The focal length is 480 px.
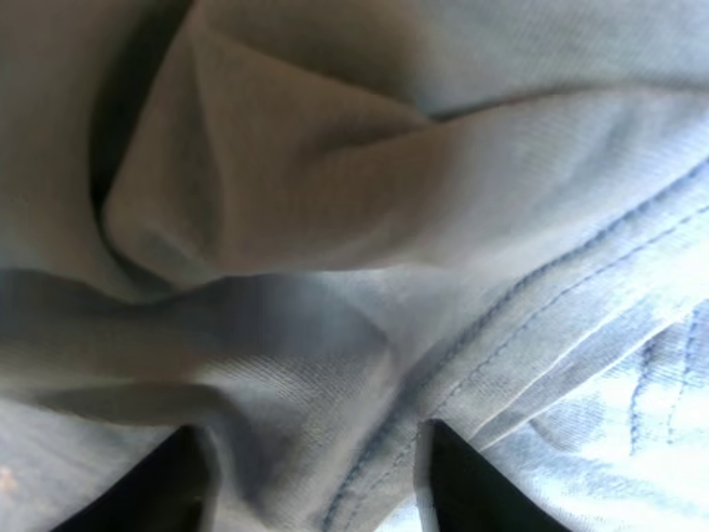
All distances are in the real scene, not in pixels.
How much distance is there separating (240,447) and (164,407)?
19 mm

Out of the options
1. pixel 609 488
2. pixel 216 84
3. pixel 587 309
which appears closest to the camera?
pixel 216 84

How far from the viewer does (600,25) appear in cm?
8.0

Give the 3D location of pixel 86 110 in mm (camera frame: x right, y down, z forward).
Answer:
(-46, -27, 80)

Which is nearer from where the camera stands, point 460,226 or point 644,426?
point 460,226

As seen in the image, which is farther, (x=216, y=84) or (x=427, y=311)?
(x=427, y=311)

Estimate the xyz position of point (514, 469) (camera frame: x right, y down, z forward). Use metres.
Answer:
(0.039, 0.049, 0.118)

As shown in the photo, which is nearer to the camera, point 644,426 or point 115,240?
point 115,240

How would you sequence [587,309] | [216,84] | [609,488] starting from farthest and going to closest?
[609,488], [587,309], [216,84]

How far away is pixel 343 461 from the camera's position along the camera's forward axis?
0.107m

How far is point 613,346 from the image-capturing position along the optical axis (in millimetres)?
100

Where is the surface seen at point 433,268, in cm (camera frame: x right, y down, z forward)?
(1.5, 0.0, 9.3)

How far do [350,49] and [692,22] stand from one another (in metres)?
0.056

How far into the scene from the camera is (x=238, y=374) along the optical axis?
9.6 cm

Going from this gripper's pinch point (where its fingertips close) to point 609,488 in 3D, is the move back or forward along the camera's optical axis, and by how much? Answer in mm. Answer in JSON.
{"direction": "forward", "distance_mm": 28}

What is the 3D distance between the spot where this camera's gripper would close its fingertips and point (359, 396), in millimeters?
12

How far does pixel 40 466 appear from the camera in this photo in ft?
0.387

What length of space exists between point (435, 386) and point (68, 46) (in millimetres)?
93

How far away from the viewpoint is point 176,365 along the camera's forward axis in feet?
0.313

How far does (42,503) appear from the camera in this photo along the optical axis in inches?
4.89

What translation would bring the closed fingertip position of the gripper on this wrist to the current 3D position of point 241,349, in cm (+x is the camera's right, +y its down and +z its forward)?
(-1.5, -1.7, 0.0)

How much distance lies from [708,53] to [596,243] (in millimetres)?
35

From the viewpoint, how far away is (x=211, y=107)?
0.251ft

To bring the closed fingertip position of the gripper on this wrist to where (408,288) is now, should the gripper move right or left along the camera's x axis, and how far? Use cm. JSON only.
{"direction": "right", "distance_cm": 1.8}

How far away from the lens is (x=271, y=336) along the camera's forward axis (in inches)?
3.74

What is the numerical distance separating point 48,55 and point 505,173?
0.259ft
